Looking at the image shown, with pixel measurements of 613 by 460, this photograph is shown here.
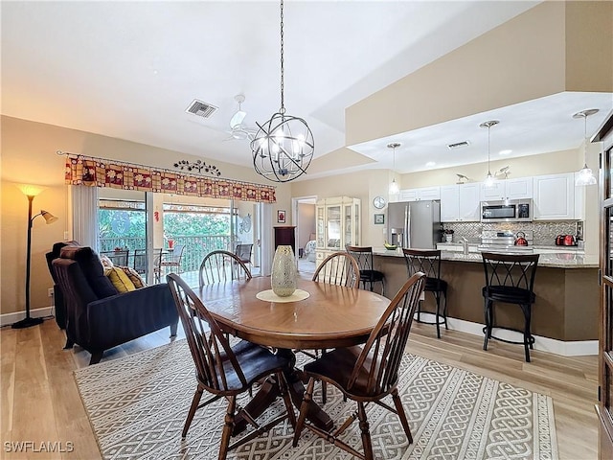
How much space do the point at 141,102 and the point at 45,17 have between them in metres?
1.22

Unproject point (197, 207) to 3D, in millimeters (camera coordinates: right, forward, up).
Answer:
(-2144, 5586, 444)

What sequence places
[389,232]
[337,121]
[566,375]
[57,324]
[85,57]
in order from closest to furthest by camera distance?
1. [566,375]
2. [85,57]
3. [57,324]
4. [337,121]
5. [389,232]

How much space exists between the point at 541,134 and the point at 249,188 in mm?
4803

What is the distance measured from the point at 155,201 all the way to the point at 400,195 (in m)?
4.74

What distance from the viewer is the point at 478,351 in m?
2.77

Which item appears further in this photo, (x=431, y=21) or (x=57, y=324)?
(x=57, y=324)

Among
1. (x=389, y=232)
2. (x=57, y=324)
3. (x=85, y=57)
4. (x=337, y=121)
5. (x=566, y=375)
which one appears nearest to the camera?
(x=566, y=375)

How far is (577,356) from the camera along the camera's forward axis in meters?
2.66

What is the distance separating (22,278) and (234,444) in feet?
13.1

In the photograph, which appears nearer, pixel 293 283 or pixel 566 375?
pixel 293 283

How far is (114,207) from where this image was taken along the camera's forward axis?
171 inches

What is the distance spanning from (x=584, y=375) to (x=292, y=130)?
446cm

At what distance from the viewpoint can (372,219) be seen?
19.0ft

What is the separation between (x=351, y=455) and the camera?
153 centimetres

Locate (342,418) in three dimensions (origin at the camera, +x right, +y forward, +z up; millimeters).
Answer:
(230, 1817, -1208)

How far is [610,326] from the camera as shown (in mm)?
1136

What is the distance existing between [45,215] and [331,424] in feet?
13.4

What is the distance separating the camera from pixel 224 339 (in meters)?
1.29

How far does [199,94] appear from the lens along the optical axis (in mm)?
3529

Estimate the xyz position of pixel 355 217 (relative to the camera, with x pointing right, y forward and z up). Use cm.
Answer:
(102, 588, 27)

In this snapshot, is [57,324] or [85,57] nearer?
[85,57]

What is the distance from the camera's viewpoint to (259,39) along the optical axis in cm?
275
